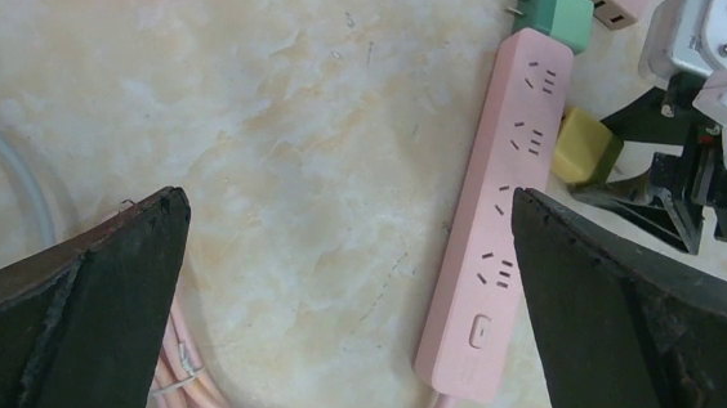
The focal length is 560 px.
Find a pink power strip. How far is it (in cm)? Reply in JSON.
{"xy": [477, 292], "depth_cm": 32.1}
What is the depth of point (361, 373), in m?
0.324
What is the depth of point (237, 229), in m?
0.317
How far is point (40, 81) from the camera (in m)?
0.298
